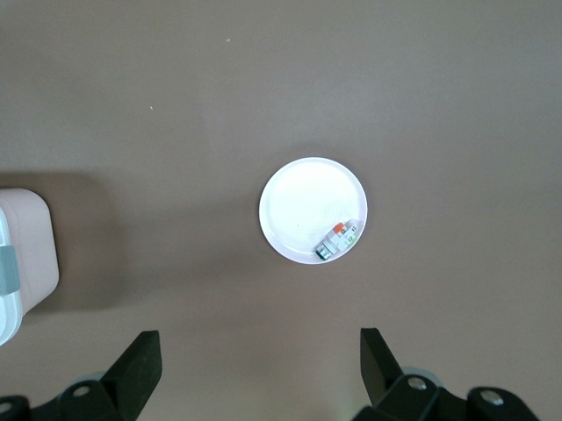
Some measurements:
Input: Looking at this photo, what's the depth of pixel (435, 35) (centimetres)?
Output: approximately 55.2 centimetres
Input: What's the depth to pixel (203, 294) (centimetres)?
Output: approximately 61.9 centimetres
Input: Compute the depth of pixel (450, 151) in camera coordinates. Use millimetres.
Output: approximately 584 millimetres
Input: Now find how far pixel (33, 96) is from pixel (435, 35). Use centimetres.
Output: approximately 67.1 centimetres
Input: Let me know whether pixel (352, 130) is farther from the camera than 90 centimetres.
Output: nope
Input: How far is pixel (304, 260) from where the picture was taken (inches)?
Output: approximately 23.4 inches
